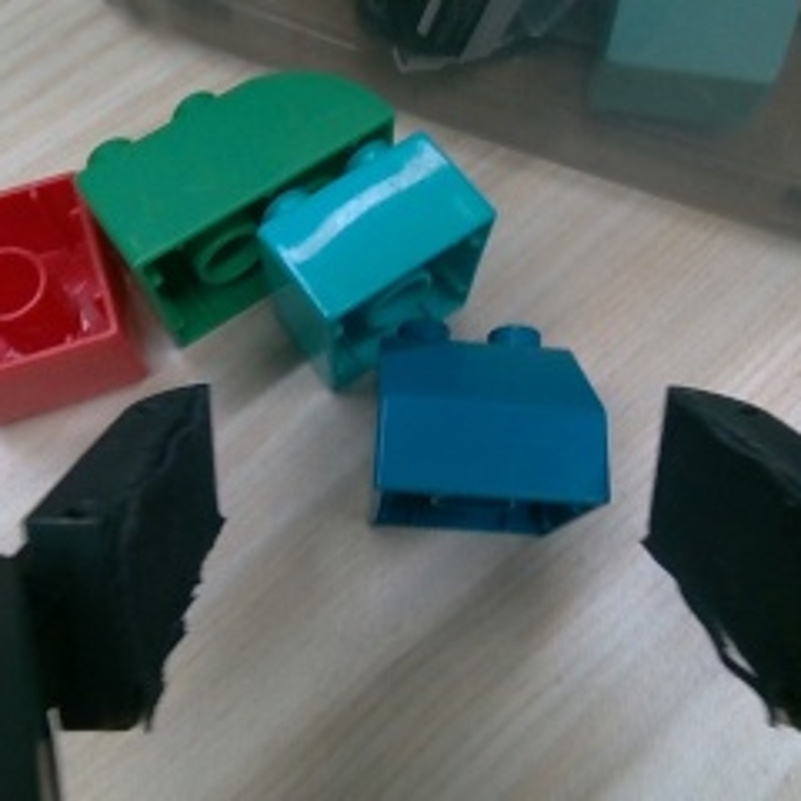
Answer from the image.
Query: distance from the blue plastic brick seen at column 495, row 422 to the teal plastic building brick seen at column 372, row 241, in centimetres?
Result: 3.3
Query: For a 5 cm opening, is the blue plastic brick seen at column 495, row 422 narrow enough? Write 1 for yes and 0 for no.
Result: 1
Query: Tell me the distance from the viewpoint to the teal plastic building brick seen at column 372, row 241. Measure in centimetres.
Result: 10.8
